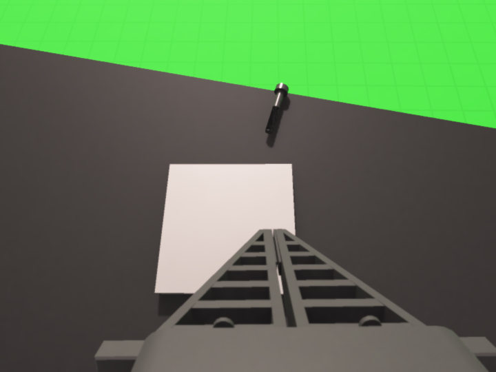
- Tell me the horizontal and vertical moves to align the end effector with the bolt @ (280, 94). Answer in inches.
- right 0.5 in / up 2.6 in
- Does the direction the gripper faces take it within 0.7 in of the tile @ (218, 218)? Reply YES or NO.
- NO
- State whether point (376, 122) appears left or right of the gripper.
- right
